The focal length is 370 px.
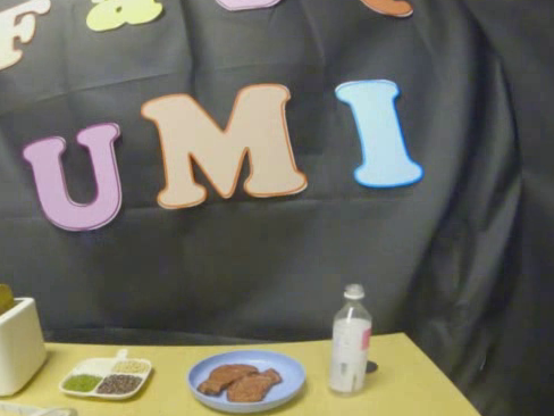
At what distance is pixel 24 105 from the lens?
0.899 meters

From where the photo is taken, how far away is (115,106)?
0.893 m

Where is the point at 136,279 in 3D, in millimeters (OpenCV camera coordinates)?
(-355, 205, 881)

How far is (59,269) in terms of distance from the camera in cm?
88.5

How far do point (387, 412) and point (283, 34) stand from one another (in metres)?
0.953

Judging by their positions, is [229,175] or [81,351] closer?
[81,351]

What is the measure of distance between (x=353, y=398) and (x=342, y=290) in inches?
13.95

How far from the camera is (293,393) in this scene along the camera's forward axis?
49.9 cm

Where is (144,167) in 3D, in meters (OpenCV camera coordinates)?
(-0.321, -0.123, 0.887)

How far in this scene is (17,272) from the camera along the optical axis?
0.874m

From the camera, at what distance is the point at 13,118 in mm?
902

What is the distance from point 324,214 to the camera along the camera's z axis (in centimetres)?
86.6

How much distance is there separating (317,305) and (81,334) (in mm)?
659

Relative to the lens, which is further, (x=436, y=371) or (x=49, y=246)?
(x=49, y=246)

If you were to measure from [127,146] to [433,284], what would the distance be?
84.3 cm

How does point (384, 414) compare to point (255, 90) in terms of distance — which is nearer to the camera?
point (384, 414)

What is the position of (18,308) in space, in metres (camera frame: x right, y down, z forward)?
(-0.488, 0.210, 0.560)

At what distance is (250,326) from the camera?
0.865 m

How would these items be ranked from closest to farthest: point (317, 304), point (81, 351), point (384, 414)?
point (384, 414) < point (81, 351) < point (317, 304)

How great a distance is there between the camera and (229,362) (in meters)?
0.622

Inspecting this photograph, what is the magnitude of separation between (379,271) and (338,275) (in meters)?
0.099

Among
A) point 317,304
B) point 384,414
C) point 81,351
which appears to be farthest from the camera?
point 317,304

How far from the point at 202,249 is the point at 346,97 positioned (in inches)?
22.11
